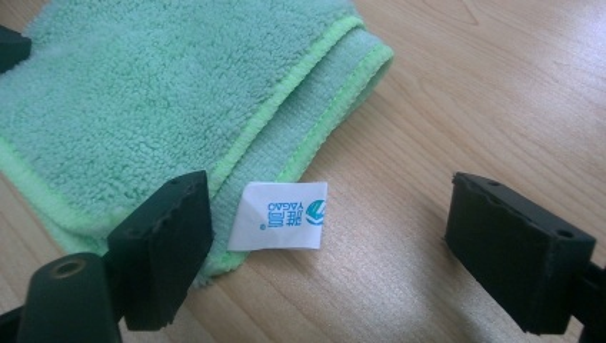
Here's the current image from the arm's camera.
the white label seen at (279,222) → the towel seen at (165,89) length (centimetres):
5.7
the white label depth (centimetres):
8.3
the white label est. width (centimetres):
2.4
